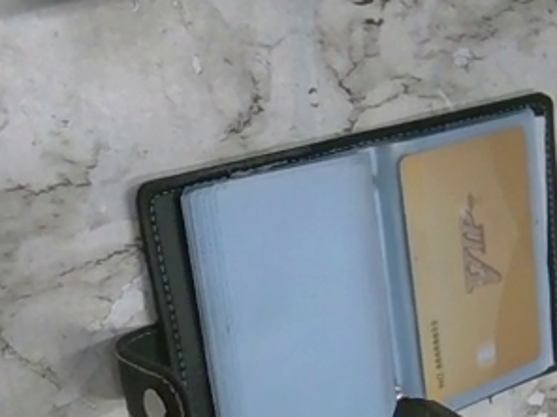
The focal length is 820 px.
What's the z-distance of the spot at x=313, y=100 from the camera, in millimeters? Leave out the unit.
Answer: 260
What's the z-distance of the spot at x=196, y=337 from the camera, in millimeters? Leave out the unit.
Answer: 237
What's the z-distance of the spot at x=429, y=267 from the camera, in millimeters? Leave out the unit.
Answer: 274
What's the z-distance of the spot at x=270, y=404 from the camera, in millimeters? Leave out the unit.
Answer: 247
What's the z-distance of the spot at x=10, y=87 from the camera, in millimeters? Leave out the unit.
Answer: 211
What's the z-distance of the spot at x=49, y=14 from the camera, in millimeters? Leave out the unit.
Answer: 216
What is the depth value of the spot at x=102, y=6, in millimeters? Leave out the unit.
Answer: 223
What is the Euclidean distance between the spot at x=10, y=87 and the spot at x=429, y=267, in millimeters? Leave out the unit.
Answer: 144
